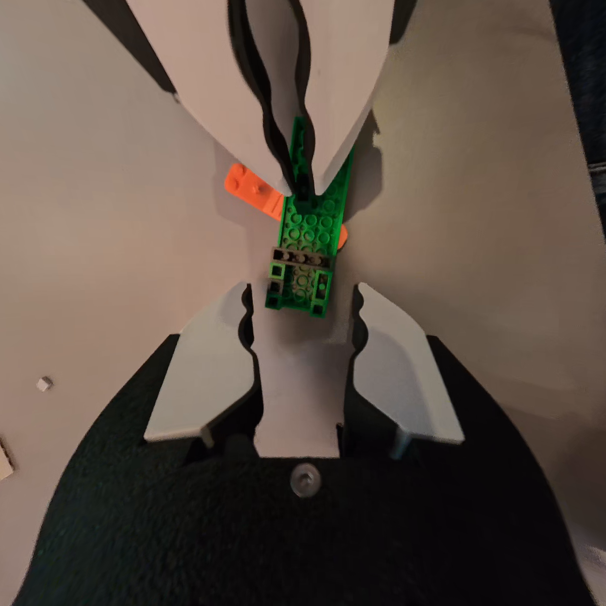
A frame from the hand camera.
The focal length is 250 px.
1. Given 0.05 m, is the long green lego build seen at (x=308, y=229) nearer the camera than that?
No.
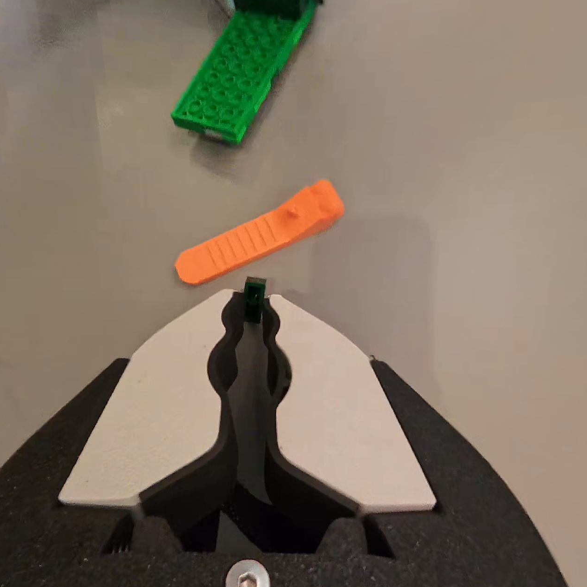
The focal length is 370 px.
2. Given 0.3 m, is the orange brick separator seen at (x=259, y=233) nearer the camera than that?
Yes.
